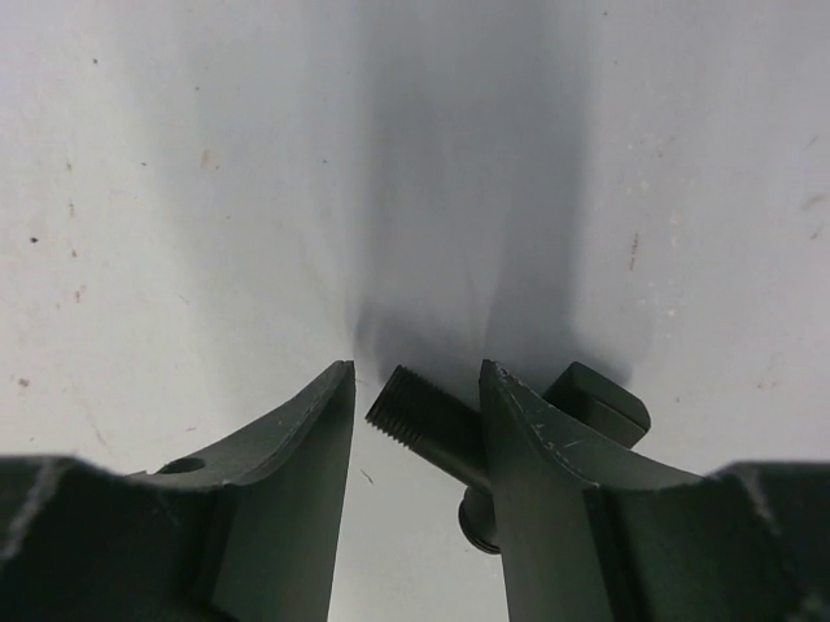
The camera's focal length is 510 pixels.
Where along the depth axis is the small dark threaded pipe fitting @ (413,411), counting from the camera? 14.6 cm
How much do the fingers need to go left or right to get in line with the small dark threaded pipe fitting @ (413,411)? left by 0.1 cm
